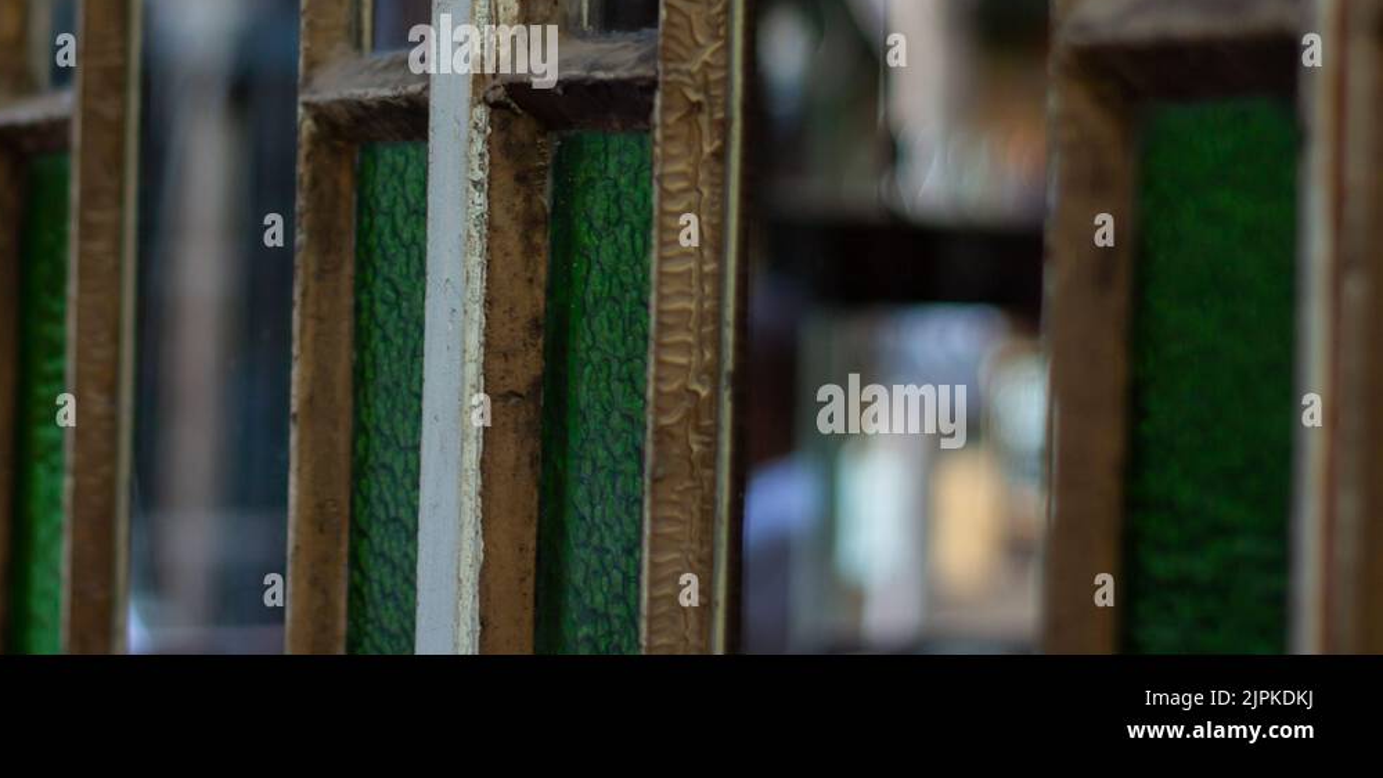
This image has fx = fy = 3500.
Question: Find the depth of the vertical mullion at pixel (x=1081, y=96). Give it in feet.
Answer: About 4.2 feet from the camera.

